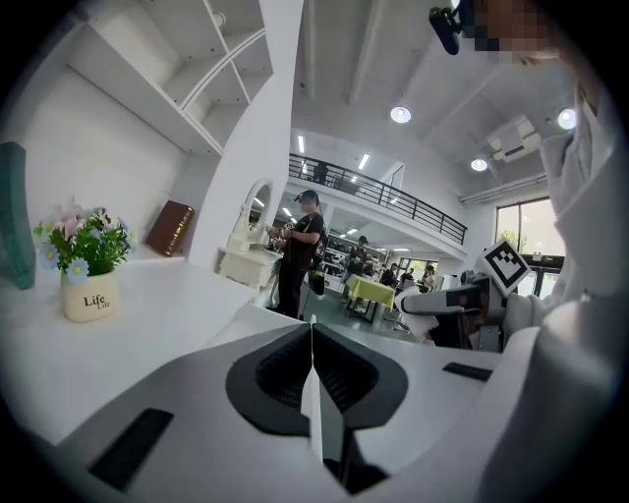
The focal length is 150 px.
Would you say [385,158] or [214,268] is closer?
[214,268]

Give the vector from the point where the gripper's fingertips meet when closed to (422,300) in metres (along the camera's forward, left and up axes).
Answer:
(0.055, -0.139, -0.010)

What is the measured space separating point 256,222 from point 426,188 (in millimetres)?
5592

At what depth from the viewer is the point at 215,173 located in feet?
1.766

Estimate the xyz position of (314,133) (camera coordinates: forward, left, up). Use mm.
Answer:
(4041, -94, 3866)

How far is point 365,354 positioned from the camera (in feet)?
0.210

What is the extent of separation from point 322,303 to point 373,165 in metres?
4.630

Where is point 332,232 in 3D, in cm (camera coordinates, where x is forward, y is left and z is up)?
(503.6, -74.0, 69.0)

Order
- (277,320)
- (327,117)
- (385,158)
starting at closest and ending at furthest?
(277,320) → (327,117) → (385,158)

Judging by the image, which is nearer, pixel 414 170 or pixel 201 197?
pixel 201 197

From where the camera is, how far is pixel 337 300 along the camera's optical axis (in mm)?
3444

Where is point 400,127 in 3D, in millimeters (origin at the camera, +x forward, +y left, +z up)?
(3402, -2797, 3931)

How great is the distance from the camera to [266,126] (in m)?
1.073

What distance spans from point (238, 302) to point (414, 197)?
17.805 feet

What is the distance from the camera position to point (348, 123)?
3.680 m

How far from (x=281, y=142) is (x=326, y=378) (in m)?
2.067

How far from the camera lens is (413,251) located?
16.330 feet

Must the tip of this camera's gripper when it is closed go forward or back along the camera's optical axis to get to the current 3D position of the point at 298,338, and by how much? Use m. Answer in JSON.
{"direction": "back", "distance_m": 0.023}

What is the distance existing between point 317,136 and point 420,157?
137.94 inches

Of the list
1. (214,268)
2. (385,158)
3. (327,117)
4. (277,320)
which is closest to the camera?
(277,320)

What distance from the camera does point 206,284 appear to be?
44.2cm

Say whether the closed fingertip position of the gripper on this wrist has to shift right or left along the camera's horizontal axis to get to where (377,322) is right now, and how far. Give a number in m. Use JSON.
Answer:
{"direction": "right", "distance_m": 1.329}

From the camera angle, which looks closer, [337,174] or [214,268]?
[214,268]

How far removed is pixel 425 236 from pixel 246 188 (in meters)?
5.025

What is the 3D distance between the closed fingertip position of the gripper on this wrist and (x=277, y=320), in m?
0.471

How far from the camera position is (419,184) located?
4.187 metres

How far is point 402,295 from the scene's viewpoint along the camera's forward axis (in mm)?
194
